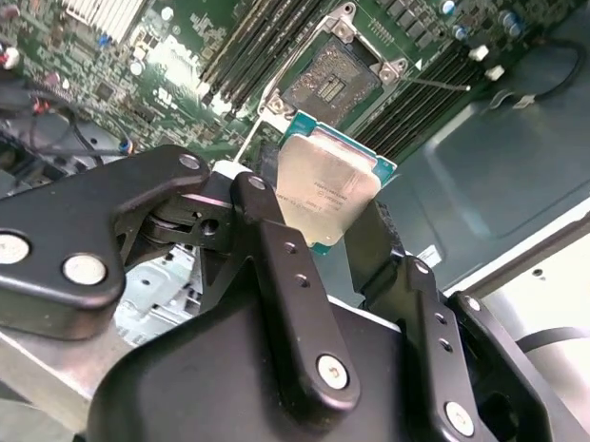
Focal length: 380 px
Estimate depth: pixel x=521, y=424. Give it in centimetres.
8.5
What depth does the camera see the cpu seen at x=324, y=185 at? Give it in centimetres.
14.6
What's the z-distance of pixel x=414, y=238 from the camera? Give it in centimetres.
26.6
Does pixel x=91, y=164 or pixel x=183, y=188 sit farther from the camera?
pixel x=91, y=164
